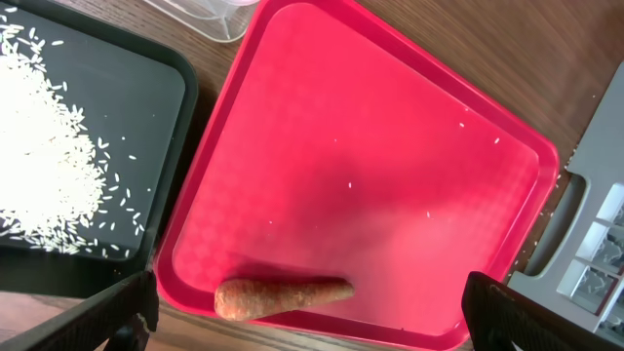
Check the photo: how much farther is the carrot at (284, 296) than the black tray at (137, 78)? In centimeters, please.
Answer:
approx. 6.0 cm
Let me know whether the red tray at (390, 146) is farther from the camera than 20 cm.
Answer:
yes
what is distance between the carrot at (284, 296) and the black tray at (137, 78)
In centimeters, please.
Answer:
approx. 21.7 cm
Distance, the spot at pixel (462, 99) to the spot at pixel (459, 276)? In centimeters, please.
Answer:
approx. 22.0 cm
